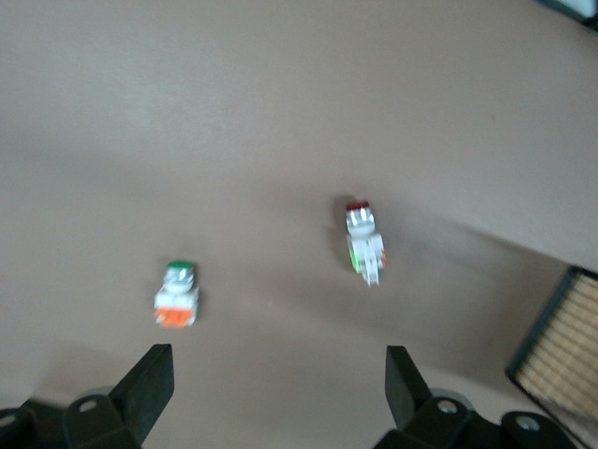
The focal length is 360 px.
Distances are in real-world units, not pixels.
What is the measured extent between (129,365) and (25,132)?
0.863 feet

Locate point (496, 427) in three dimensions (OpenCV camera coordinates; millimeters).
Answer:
(55, 56, 102)

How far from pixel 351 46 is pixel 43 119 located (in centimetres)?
30.9

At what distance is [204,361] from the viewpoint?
1.345 ft

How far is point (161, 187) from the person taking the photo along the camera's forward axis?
14.52 inches

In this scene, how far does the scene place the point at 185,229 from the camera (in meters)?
0.379

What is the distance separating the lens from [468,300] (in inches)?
16.66

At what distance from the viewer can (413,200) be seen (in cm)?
39.5

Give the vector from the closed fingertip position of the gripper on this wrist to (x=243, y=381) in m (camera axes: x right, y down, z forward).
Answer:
(-0.058, 0.115, 0.254)

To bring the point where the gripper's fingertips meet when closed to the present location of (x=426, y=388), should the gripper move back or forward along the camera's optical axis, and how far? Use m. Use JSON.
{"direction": "back", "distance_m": 0.048}

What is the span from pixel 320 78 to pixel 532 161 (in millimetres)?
251

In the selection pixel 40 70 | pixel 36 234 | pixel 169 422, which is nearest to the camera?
pixel 40 70

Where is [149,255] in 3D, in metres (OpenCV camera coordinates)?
(-0.162, 0.029, 0.381)

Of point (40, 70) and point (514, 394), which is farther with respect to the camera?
point (514, 394)

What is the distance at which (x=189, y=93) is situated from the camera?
13.92 inches

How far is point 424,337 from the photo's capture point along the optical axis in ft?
1.403

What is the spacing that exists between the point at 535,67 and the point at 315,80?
0.234m

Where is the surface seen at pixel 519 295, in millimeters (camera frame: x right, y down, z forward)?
(258, 79, 427)

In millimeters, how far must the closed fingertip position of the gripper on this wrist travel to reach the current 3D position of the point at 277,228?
233

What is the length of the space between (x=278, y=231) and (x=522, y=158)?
0.917 feet

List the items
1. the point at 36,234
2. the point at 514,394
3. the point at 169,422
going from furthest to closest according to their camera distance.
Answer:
the point at 514,394
the point at 169,422
the point at 36,234

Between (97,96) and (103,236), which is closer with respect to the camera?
(97,96)

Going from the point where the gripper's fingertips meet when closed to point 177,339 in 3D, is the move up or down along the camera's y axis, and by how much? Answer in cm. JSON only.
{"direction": "down", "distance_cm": 6.1}

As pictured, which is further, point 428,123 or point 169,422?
point 169,422

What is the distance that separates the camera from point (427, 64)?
368 mm

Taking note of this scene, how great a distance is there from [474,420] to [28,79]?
434mm

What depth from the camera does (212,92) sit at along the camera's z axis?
0.355 meters
